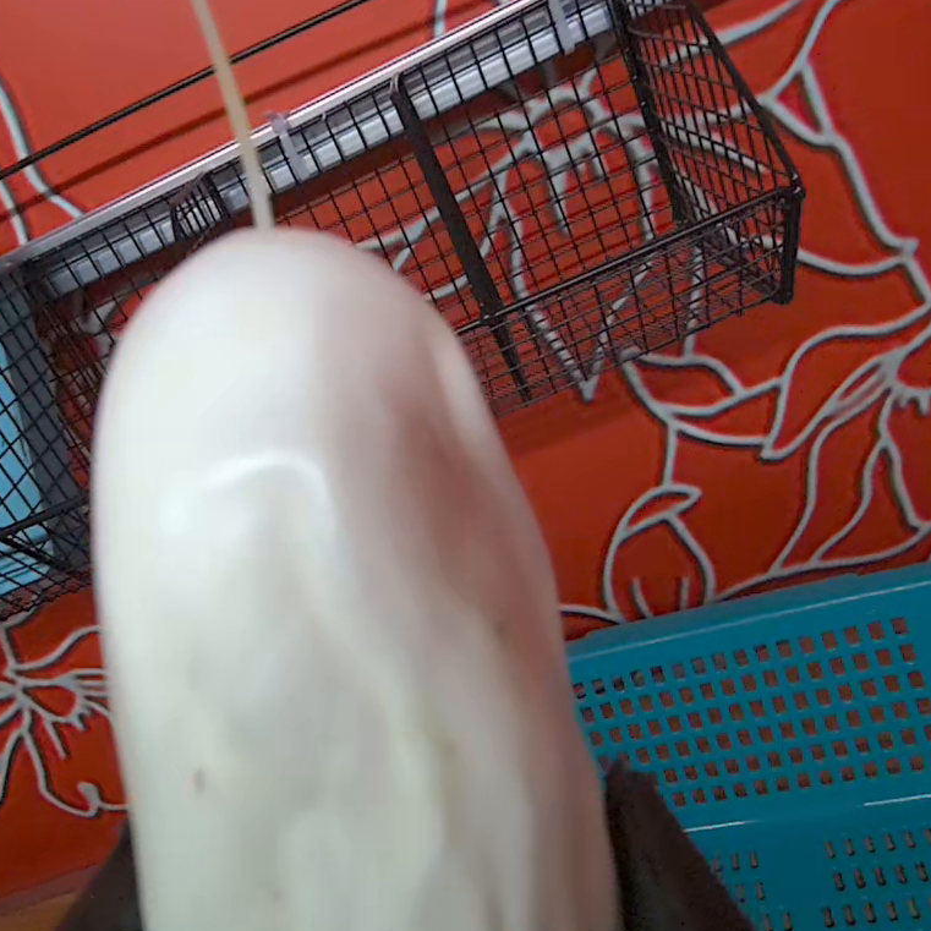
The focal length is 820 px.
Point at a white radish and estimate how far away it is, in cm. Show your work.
Position in the image: (338, 652)
Endpoints: (112, 709), (564, 647)
Size in pixels = sqrt((564 - 112)^2 + (709 - 647)^2) = 456 px
Real size: about 3.9 cm
Distance from the camera = focal length * real size / size in pixels = 820 * 3.9 / 456 = 7.0 cm
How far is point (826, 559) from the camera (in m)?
0.536
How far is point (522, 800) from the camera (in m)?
0.065
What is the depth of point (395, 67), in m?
0.403
